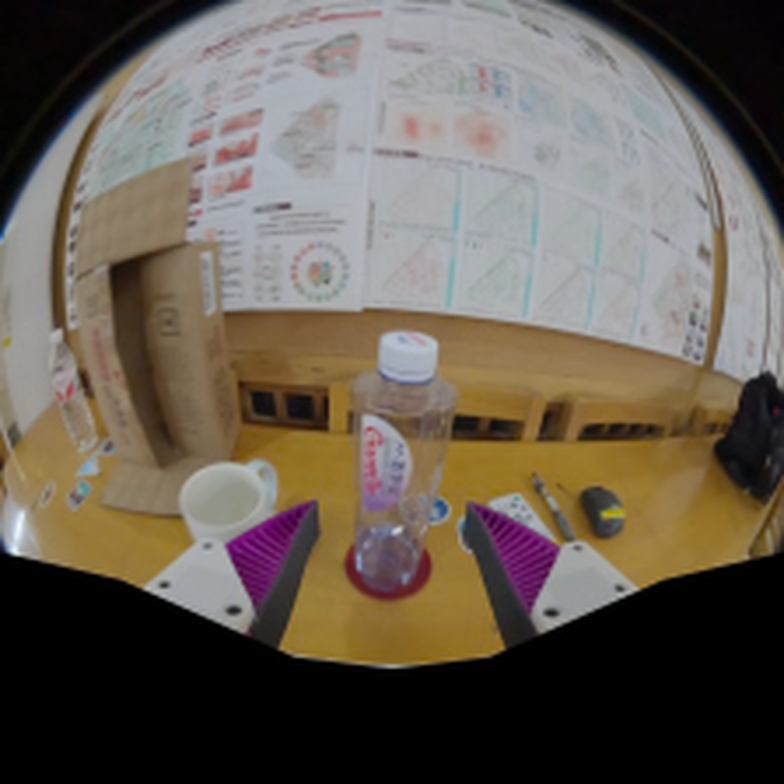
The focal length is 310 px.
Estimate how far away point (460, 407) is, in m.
0.498
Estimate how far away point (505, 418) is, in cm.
49.5
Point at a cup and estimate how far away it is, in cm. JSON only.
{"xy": [222, 502], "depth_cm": 25.4}
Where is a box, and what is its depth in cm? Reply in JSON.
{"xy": [148, 299], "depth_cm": 27.7}
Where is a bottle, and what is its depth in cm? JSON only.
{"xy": [404, 414], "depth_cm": 15.2}
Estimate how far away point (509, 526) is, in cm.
11.9
